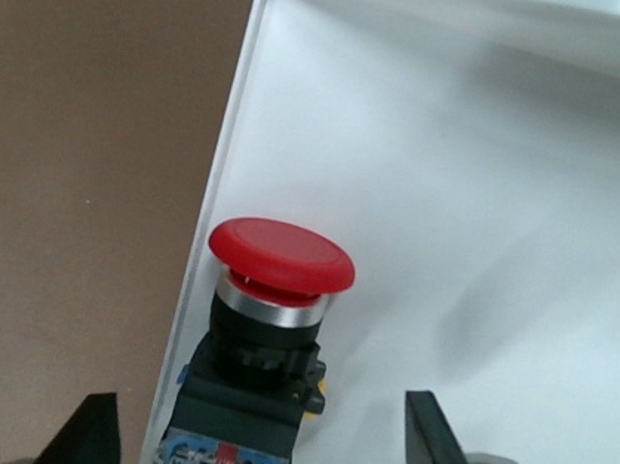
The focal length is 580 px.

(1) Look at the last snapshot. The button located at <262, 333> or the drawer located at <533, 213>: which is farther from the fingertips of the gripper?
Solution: The drawer.
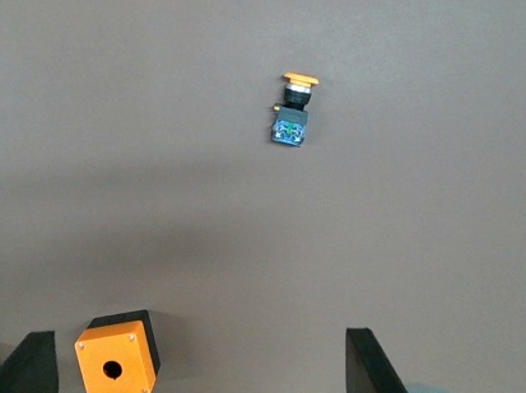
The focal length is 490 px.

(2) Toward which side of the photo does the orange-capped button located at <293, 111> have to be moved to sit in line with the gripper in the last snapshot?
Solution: Left.
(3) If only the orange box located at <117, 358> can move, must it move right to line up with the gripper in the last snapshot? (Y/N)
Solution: Y.
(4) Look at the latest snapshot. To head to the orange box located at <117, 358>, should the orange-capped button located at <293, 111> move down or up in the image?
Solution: Down.
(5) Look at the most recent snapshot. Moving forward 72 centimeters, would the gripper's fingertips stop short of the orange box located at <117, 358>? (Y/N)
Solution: N.
